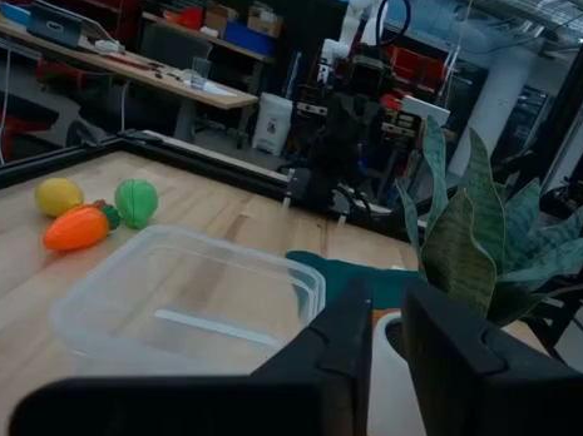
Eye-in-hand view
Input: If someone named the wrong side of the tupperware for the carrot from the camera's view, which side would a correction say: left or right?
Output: left
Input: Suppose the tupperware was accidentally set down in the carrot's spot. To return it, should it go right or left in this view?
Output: right
